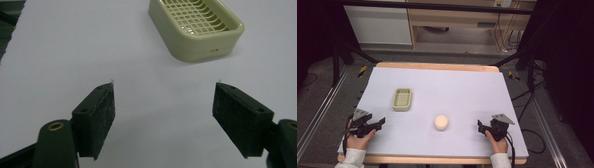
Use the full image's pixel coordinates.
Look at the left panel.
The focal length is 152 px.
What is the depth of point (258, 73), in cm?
17.5
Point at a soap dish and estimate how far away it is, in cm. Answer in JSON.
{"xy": [196, 29], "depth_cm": 18.7}
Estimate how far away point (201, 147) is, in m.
0.122
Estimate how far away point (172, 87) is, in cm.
15.4
